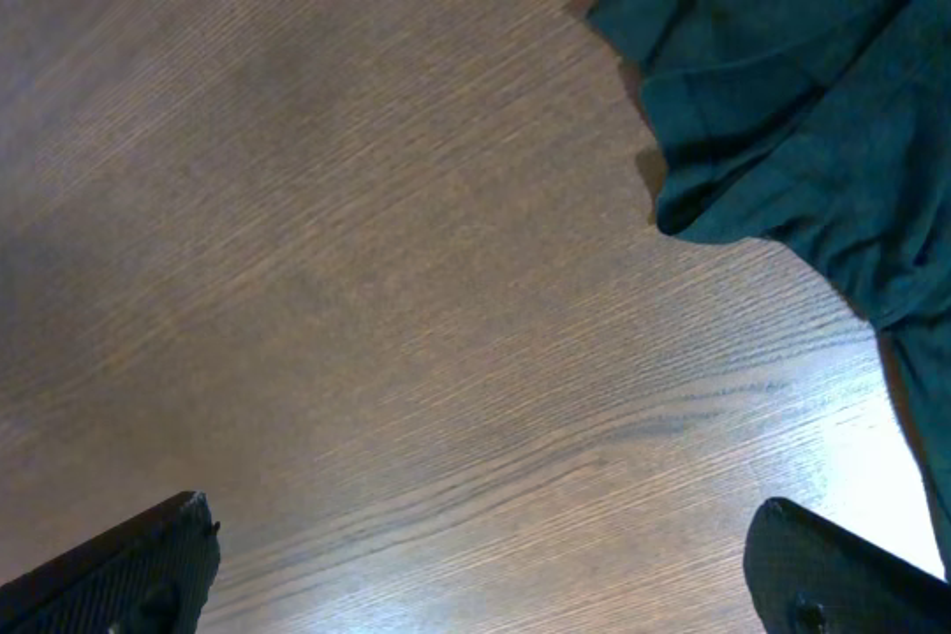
How far should the end effector advance along its axis to be level with the dark garment seen at 847,115?
=> 0.182 m
how much up/down does the arm need to go, in the gripper frame, to face the dark garment seen at 847,115 straight on
=> 0.049 m up
How much lateral travel brings the tool tip in line with the dark garment seen at 847,115?
=> 0.154 m to the right
